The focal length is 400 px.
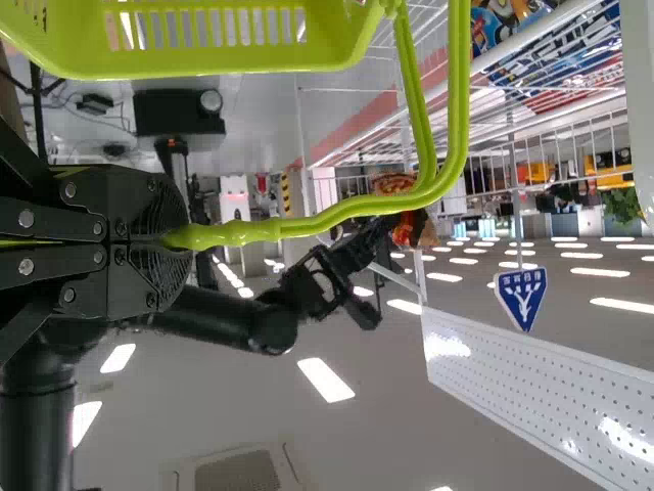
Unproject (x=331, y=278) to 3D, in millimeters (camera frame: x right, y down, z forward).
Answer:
(9, 64, 691)

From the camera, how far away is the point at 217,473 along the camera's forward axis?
2643mm

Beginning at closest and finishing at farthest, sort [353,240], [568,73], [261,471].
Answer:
[568,73] → [353,240] → [261,471]

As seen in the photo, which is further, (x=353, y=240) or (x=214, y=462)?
(x=214, y=462)

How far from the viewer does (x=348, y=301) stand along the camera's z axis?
688 mm

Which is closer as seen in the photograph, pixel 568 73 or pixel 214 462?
pixel 568 73

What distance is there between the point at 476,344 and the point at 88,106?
9.712 ft

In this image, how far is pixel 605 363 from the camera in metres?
0.529

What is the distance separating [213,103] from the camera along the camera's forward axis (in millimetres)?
2708

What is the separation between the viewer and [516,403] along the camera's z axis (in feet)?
2.278

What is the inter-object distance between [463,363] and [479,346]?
0.254 ft

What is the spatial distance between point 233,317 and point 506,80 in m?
0.505

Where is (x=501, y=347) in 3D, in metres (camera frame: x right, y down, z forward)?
(0.312, 0.189, 0.713)

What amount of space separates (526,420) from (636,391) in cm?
22.2

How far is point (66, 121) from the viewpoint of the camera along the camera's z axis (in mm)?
3063

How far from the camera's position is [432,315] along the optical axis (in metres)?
0.906

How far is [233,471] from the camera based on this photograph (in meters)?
2.649

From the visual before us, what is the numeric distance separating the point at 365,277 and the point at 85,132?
5.304 m

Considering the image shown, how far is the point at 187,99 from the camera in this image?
8.758ft

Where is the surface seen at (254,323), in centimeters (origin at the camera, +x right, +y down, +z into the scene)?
(-10.2, 11.8, 57.5)

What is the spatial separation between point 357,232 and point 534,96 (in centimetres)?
33.8

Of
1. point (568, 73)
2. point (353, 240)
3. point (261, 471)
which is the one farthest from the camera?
point (261, 471)

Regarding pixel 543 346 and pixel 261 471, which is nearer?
pixel 543 346
